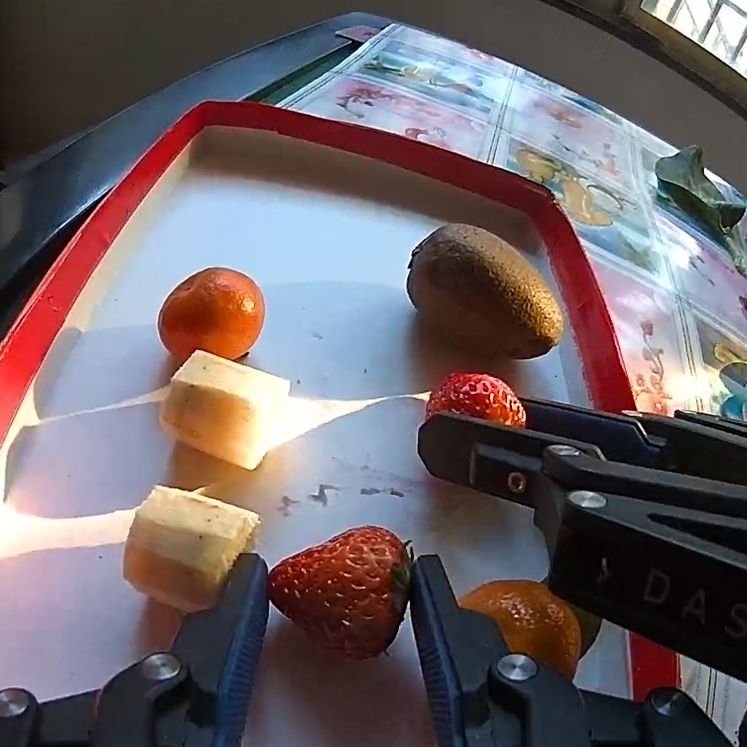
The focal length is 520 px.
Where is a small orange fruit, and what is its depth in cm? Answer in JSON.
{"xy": [215, 311], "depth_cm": 14.5}
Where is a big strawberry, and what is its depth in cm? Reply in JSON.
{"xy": [342, 589], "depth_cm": 10.0}
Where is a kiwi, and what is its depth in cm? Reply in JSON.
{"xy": [473, 288], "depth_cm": 16.6}
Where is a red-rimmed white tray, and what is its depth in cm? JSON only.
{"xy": [8, 589], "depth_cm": 11.4}
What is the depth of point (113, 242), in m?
0.177
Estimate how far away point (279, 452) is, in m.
0.153
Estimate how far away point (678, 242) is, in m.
0.326
